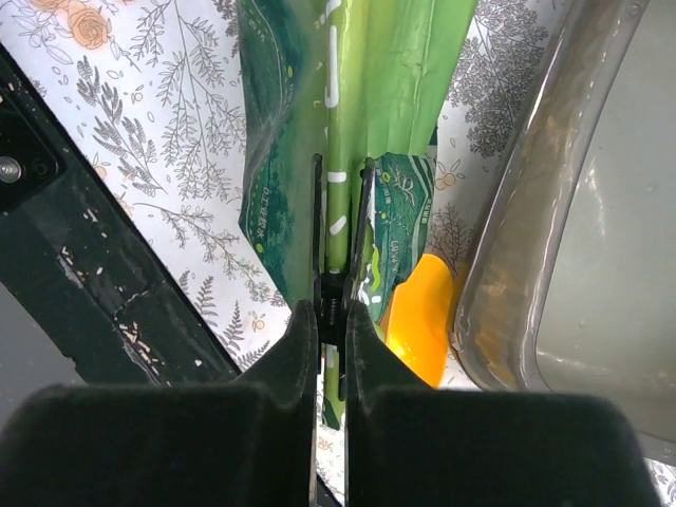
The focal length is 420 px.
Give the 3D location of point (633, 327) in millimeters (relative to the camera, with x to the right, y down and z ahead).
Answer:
(248, 59, 346)

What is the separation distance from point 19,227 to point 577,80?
41.3cm

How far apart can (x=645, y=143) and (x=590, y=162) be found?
0.042 meters

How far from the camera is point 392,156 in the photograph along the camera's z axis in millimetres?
188

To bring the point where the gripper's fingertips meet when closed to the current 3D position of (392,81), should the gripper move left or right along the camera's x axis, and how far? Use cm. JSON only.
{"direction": "right", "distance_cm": 2.4}

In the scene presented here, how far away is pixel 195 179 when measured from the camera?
1.060 feet

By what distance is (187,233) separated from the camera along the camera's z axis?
0.333m

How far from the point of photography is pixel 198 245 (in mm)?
335

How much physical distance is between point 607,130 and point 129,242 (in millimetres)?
385

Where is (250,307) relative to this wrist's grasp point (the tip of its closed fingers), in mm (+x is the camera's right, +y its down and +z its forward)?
(-72, 22, 197)

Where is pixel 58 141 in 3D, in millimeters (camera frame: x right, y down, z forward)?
(-219, -92, 321)

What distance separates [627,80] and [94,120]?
40.1cm

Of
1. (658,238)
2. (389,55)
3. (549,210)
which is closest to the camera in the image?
(389,55)

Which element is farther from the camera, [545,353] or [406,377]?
[545,353]

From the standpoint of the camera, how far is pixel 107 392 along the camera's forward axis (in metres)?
0.035

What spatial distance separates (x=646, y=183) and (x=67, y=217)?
46.0cm

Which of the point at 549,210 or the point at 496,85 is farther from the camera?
the point at 496,85

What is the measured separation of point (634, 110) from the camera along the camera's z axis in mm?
307

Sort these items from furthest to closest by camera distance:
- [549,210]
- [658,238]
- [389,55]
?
[658,238] → [549,210] → [389,55]

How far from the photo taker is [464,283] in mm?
275

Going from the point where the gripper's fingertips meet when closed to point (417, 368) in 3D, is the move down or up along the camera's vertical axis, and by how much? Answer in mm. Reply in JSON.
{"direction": "down", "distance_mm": 65}

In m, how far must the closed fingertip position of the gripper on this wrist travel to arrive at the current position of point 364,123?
0.073

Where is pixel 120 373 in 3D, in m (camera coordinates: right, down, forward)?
(-0.192, 0.102, 0.363)

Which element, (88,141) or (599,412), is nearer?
(599,412)

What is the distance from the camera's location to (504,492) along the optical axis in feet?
0.097

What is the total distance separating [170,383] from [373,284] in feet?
0.816

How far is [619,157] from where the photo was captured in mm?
314
